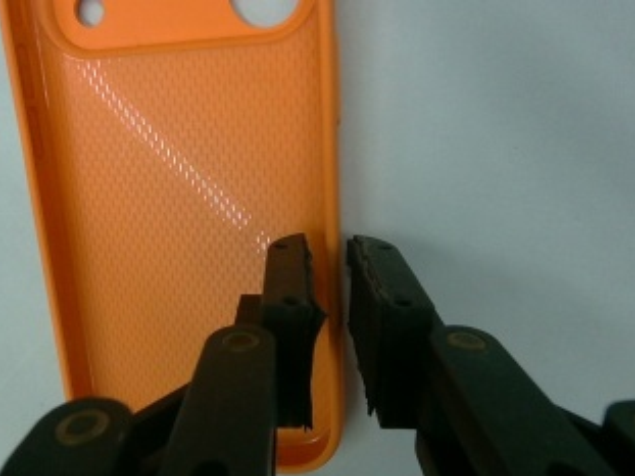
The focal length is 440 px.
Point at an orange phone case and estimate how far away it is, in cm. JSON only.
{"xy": [176, 101], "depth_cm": 11.0}
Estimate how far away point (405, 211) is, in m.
0.11
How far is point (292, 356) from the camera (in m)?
0.07
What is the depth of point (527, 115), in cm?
10.0
